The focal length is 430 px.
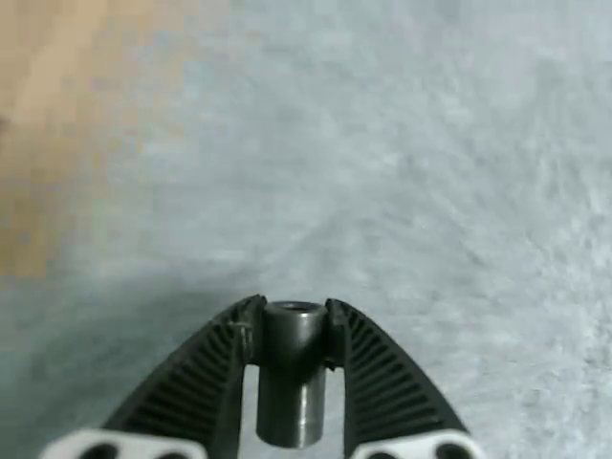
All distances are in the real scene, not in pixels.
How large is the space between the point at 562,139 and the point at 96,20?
217mm

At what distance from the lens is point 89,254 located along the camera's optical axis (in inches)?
7.45

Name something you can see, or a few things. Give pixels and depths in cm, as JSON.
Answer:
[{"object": "dark metal sleeve", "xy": [292, 383], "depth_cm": 11.8}]

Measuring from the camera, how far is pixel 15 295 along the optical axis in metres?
0.188

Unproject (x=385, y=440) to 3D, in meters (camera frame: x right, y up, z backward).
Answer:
(0.012, -0.038, -0.079)

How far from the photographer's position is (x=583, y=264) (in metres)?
0.184

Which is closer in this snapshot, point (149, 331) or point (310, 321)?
point (310, 321)

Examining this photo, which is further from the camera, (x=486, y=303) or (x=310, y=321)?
(x=486, y=303)

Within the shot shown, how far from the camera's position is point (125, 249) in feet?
0.620

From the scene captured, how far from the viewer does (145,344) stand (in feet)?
0.605

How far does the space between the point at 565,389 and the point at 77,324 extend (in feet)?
0.679

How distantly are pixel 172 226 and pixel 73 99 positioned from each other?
75 mm

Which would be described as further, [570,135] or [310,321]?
[570,135]

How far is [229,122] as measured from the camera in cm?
19.4

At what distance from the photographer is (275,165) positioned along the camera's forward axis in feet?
0.627

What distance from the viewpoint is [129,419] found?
0.078m

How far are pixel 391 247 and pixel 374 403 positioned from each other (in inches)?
4.06

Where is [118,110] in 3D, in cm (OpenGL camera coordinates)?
(-9.0, 5.4, -19.6)
